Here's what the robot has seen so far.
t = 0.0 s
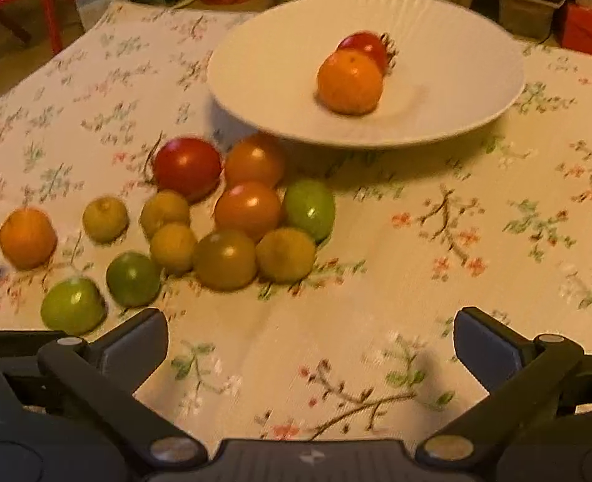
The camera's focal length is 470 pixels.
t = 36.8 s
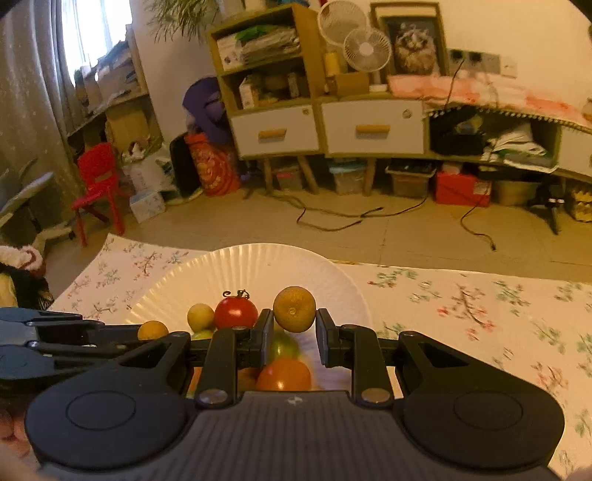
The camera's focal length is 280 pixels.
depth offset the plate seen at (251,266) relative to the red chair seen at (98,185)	-102.0 cm
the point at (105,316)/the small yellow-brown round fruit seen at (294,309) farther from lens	The point at (105,316)
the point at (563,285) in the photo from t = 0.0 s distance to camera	19.2 cm
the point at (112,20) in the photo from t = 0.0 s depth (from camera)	48.8 cm
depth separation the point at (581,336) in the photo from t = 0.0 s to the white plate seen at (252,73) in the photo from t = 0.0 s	12.9 cm
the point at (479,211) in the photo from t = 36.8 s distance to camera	83.4 cm
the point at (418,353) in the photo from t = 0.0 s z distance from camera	18.5 cm
